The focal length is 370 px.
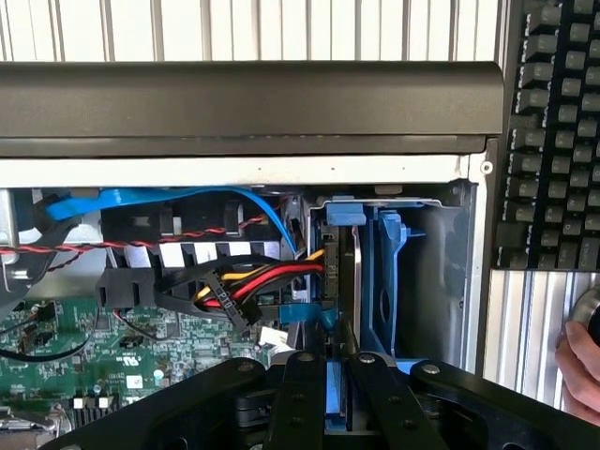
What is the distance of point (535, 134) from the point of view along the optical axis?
277 millimetres

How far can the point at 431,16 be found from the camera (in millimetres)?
302

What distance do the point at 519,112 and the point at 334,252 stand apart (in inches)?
8.74

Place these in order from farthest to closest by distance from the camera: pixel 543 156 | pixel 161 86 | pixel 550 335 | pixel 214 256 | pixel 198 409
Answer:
pixel 550 335 → pixel 543 156 → pixel 214 256 → pixel 161 86 → pixel 198 409

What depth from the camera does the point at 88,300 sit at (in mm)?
306

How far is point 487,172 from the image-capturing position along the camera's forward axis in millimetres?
146

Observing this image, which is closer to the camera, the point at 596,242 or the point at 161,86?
the point at 161,86

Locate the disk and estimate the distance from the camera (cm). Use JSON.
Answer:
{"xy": [344, 309], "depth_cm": 17.2}

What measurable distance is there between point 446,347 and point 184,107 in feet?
0.543

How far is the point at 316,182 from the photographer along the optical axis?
14.5 cm

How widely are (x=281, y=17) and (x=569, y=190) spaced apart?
0.269 m

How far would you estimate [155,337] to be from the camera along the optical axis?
0.306 meters

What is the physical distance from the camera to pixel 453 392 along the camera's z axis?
0.309 feet

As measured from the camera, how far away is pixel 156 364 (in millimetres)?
316

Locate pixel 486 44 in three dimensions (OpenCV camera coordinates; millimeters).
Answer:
(154, -153, 303)

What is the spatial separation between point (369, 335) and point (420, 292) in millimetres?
40

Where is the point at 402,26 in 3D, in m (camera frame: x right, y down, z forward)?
(0.085, -0.168, 0.303)

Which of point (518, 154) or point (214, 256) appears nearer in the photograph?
point (214, 256)
